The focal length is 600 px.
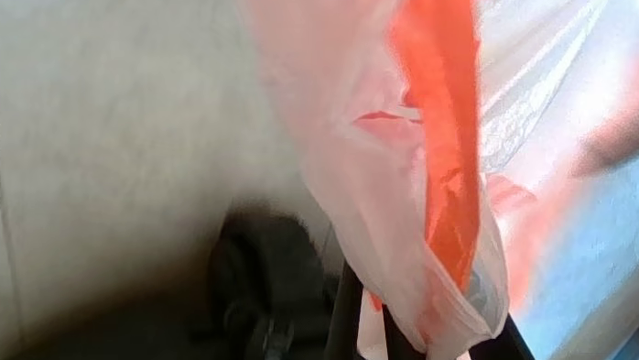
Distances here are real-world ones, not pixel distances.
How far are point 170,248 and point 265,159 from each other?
0.122 m

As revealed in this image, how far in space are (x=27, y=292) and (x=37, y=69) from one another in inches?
8.08

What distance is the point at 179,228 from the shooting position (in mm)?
547

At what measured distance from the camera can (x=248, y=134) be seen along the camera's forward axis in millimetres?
522

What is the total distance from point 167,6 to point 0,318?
0.308 meters

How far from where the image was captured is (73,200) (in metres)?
0.487

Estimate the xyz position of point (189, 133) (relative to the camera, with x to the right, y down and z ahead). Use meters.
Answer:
(-0.105, -0.037, 0.496)

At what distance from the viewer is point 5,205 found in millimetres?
466

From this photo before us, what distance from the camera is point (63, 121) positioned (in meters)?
0.448

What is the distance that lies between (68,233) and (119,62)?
155 millimetres

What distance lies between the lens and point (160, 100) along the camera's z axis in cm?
46.9

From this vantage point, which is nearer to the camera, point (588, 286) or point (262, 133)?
point (262, 133)

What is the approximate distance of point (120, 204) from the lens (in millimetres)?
507

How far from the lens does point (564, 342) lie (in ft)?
3.412

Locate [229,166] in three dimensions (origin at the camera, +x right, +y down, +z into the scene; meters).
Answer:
(-0.079, -0.011, 0.533)

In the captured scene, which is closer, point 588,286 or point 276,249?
point 276,249

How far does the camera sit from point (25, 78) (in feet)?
1.386

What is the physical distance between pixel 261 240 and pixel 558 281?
57.7 centimetres

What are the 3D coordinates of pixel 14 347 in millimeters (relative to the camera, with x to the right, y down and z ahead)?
(-278, 153, 542)

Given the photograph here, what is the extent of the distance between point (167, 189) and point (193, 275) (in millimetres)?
110
